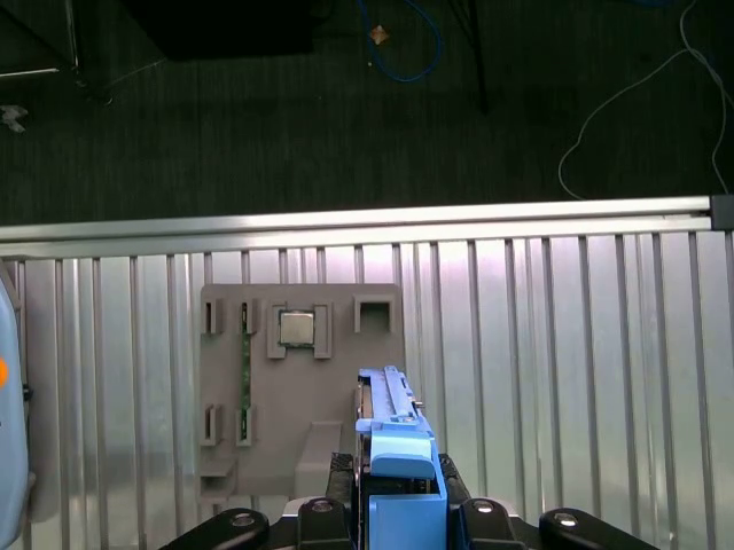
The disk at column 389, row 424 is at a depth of 0.14 metres.
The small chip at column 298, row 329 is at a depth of 0.45 metres.
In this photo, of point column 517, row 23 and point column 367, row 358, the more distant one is point column 517, row 23.
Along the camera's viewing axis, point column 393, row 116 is 1.31 metres out.
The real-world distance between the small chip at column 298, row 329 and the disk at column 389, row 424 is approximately 0.33 metres.
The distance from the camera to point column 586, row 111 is 1.32 metres.
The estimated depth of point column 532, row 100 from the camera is 1.32 metres.
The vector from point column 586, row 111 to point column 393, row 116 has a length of 0.57 metres.
